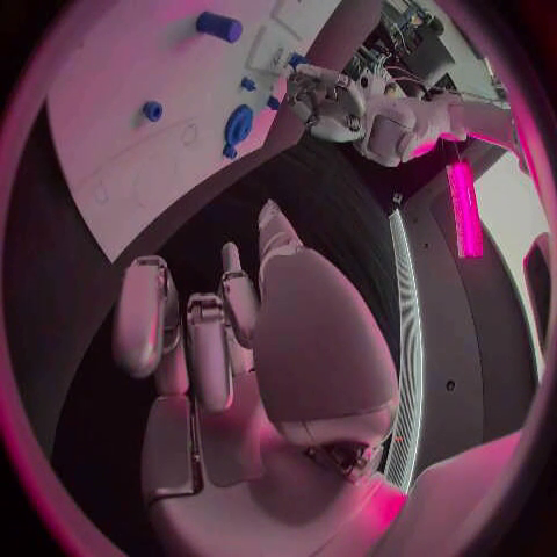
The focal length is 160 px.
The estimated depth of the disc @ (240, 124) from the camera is 20.1 cm.
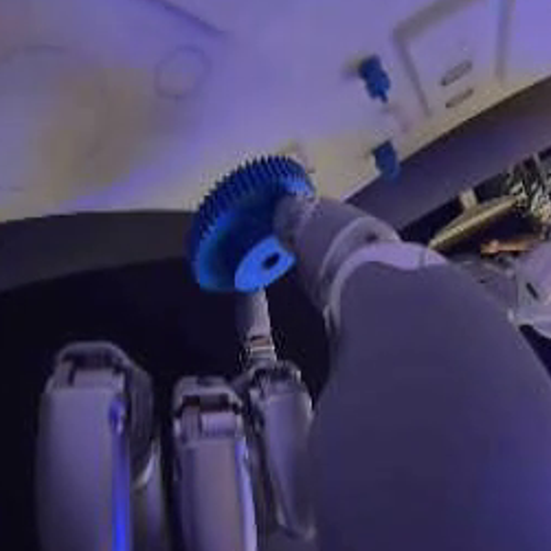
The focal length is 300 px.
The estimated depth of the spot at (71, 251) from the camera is 19.3 cm.
